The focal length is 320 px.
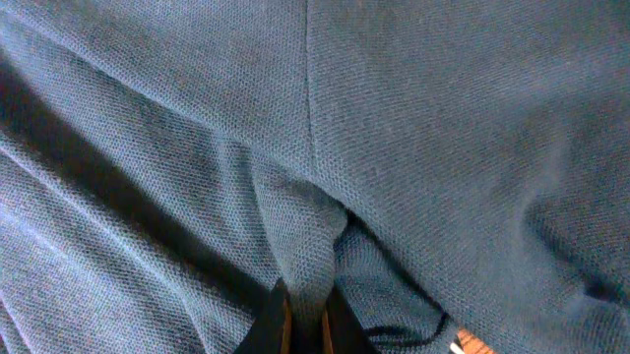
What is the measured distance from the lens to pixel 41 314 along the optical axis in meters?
0.107

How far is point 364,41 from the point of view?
106 mm

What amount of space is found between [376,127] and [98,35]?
9.6 cm

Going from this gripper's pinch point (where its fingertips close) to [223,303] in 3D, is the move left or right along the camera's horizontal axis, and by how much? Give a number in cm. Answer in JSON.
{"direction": "left", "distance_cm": 2.6}

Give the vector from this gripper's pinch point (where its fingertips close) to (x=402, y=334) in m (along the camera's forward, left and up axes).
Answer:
(0.003, -0.028, -0.014)

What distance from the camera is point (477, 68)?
0.114 meters

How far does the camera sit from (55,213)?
107mm

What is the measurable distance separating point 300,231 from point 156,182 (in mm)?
51

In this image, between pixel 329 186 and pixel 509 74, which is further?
pixel 509 74

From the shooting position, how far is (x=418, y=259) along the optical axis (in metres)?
0.095

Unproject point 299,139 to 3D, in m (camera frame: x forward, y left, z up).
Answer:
(0.095, 0.004, 0.011)

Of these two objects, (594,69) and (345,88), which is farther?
(594,69)

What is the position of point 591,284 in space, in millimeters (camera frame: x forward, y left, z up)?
(106, -94, -37)

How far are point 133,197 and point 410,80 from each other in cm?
10.1

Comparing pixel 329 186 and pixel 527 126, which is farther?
pixel 527 126

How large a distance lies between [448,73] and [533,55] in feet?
0.118

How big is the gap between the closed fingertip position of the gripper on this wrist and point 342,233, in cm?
2.0

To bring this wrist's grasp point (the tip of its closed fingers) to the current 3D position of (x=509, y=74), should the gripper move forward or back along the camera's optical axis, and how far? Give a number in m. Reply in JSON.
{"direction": "forward", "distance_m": 0.021}

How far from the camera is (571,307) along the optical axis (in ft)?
0.346

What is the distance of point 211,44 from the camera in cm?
10.4

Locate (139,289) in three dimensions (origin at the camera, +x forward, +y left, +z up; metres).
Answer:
(0.102, 0.056, -0.037)

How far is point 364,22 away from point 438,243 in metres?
0.077

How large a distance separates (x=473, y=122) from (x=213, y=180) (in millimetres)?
90

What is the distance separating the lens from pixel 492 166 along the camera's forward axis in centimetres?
10.7

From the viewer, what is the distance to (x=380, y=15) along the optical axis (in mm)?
111
